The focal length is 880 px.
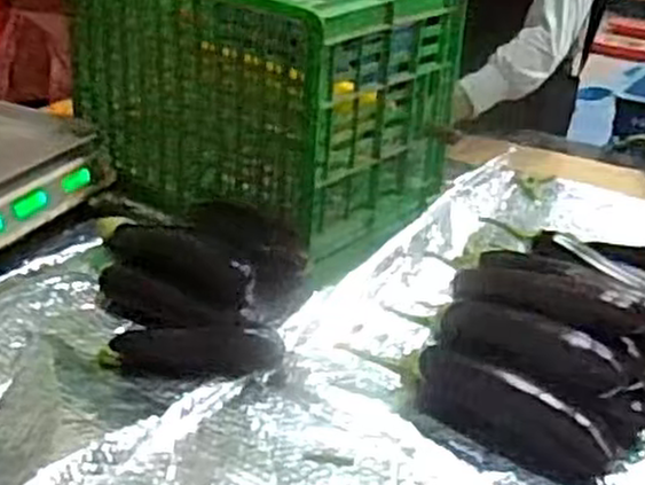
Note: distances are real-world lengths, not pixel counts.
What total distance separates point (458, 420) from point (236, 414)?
0.22 meters

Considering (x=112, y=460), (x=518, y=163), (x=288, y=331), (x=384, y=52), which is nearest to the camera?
(x=112, y=460)

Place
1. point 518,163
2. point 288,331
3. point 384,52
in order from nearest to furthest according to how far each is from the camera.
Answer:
point 288,331
point 384,52
point 518,163

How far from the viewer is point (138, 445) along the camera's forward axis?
79.6cm

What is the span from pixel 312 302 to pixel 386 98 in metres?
0.31

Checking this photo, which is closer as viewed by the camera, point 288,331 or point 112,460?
point 112,460

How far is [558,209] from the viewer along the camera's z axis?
4.305 ft

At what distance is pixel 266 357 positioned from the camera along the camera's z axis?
36.91 inches

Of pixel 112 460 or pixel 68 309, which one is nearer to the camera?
pixel 112 460

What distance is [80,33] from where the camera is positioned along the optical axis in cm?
128.1

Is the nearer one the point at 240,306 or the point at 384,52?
the point at 240,306

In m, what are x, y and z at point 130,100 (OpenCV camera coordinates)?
(-0.280, -0.206, 1.258)

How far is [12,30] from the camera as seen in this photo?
1711mm

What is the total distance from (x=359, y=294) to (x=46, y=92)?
0.98 metres

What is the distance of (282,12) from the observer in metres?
1.01

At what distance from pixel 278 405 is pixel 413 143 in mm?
490

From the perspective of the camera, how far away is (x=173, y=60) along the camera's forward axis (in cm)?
117.5

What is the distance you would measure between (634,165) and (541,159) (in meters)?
0.18

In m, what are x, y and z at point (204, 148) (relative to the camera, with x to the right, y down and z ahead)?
(-0.161, -0.127, 1.181)

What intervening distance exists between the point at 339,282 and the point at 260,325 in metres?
0.12

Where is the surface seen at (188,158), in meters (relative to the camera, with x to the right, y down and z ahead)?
(-0.187, -0.116, 1.212)

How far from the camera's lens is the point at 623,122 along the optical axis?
1.51m

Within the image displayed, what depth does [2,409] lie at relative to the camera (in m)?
0.84
